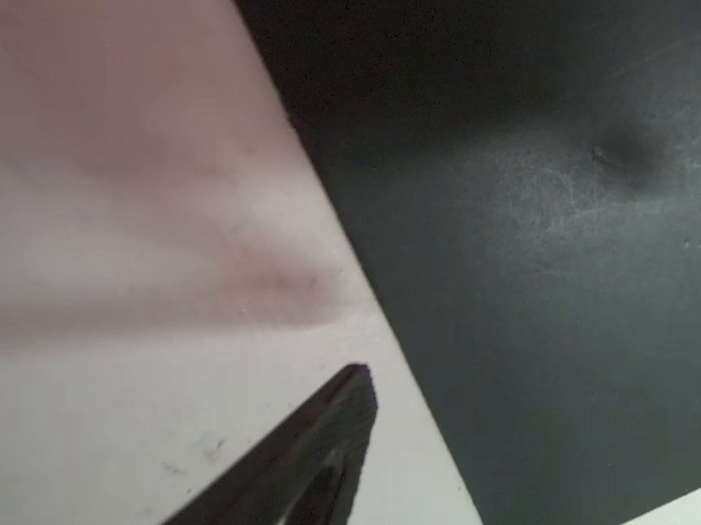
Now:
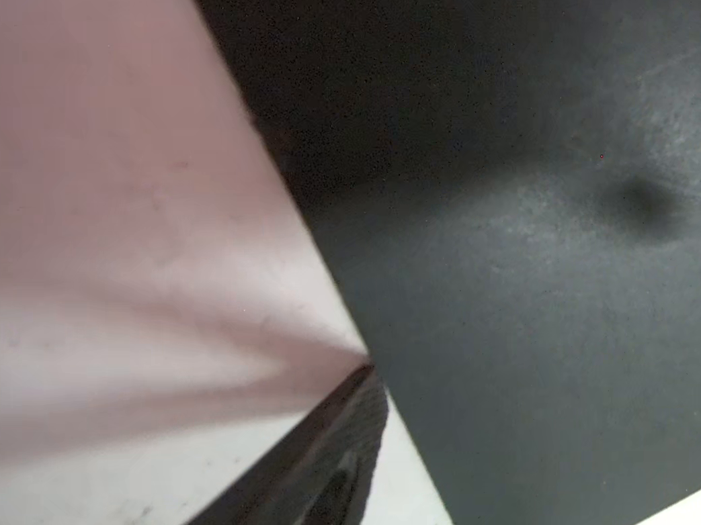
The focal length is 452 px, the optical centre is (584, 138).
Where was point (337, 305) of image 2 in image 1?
[360, 273]
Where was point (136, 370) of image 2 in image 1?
[209, 319]
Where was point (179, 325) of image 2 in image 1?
[240, 283]
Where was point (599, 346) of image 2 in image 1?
[592, 324]
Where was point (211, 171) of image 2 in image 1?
[263, 159]
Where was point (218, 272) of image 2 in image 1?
[268, 241]
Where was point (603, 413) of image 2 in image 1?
[603, 392]
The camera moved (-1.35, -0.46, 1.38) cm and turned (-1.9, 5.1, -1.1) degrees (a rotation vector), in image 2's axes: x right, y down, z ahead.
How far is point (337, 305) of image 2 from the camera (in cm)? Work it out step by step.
Same point in image 1: (360, 273)
Lens distortion: small, but non-square pixels can throw off triangulation
Depth ≈ 8.1 cm
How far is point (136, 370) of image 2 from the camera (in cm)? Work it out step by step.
Same point in image 1: (209, 319)
Lens distortion: small, but non-square pixels can throw off triangulation
Depth ≈ 7.2 cm
